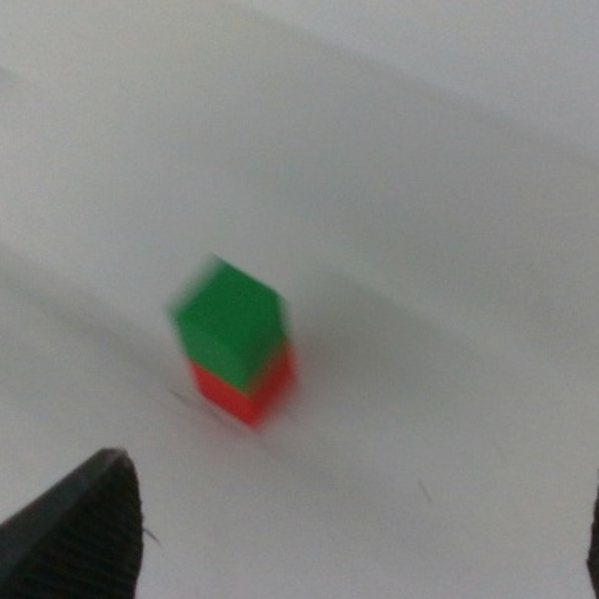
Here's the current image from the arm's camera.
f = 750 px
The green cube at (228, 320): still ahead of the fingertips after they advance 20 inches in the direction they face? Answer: No.
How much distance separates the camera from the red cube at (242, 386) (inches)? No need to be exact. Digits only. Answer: 19
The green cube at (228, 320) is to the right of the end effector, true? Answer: No.
